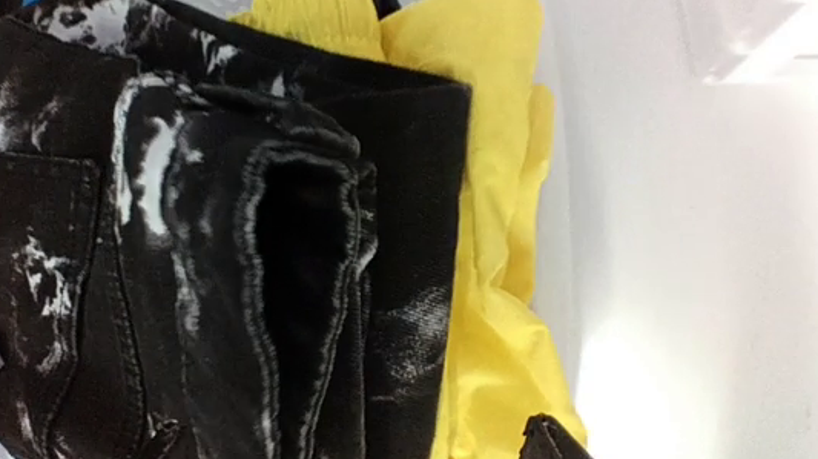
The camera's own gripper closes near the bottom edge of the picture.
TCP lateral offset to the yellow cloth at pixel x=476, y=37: Right by 0.036m.
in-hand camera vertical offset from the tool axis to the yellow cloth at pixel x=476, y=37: Up by 0.060m.
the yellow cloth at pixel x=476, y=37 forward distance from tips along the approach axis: 0.094m.
